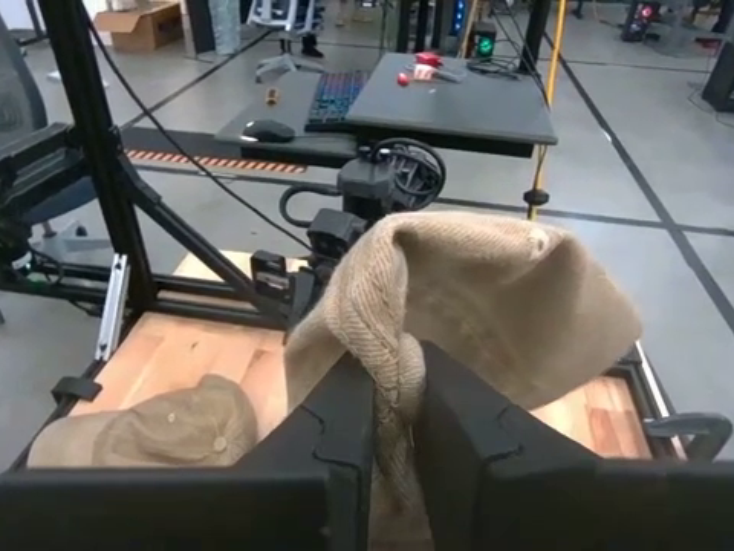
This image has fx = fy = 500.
- Give me the range from the camera to the point at (456, 132). Measure in metres. Leave out the unit.
= 1.06
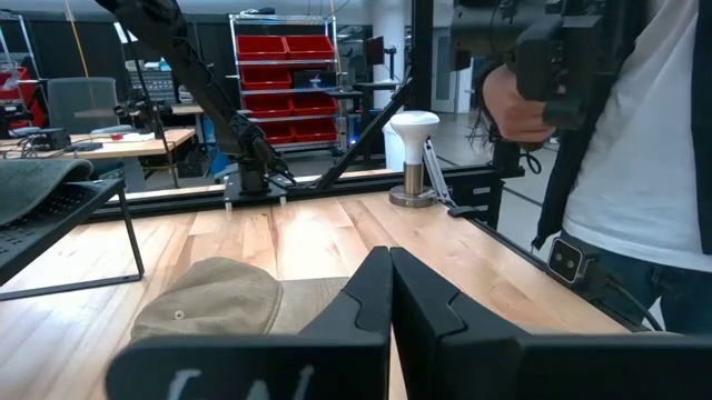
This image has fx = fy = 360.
- Give me the range from the camera to the point at (126, 283). Measure in metres. Leave out the unit.
= 0.47
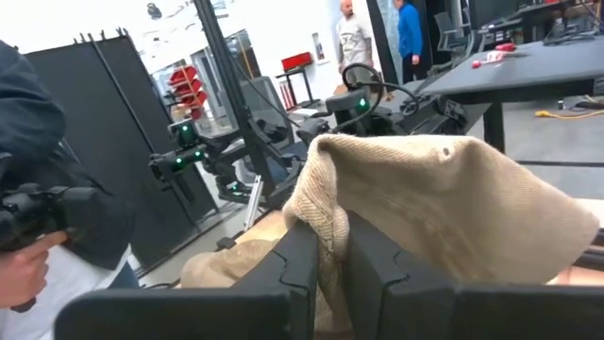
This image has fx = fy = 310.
- Give me the range from the camera to the point at (240, 87). Measure in metres. Leave out the unit.
= 0.74
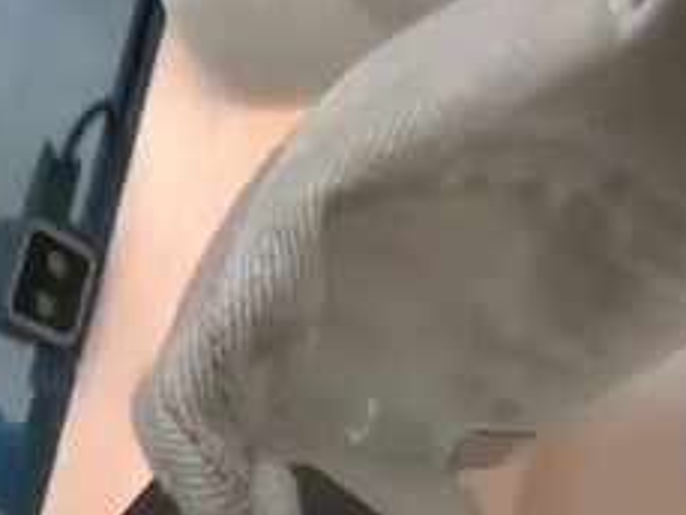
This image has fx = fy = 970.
- Give me the range from the camera to the point at (85, 453). Measure in metres. Leave out the unit.
= 0.40
